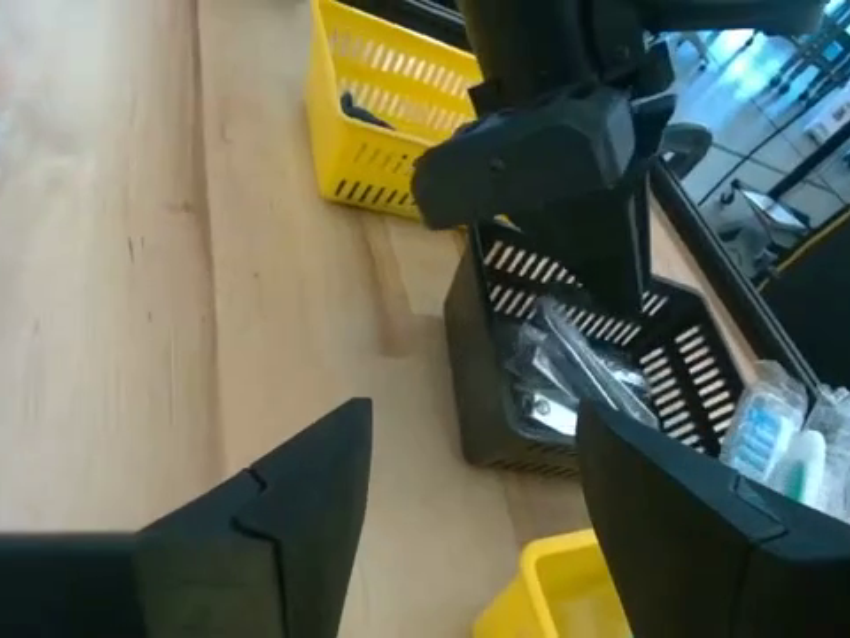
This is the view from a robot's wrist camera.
The correct sideways move for the gripper to avoid the black bin at (x=668, y=339) is to the left.
In this photo, the way the yellow bin at (x=408, y=77) must go, left or right, to reach the black bin at (x=668, y=339) is right.
Toward the black bin at (x=668, y=339), the yellow bin at (x=408, y=77) must move in the image in this vertical direction: down.
